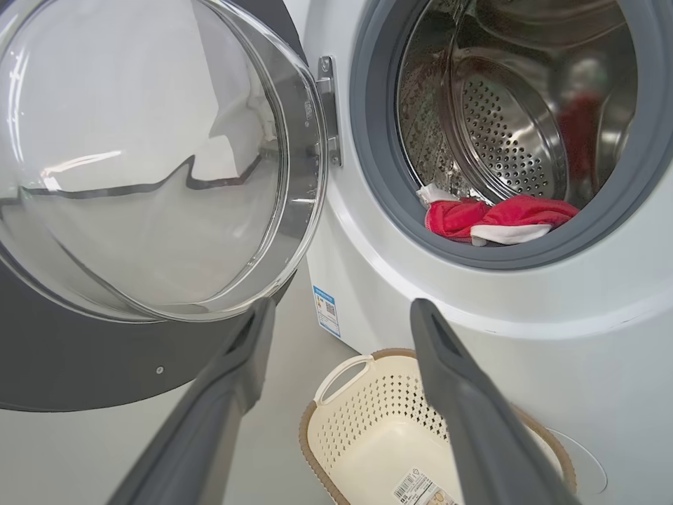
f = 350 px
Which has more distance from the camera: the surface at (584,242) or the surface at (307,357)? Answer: My answer is the surface at (307,357).
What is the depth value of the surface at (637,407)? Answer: Around 0.320 m.
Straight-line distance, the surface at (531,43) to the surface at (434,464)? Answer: Around 0.674 m.
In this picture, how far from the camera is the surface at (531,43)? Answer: Roughly 0.543 m from the viewpoint.
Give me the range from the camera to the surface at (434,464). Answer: Roughly 0.500 m.
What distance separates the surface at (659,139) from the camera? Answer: About 0.246 m from the camera.
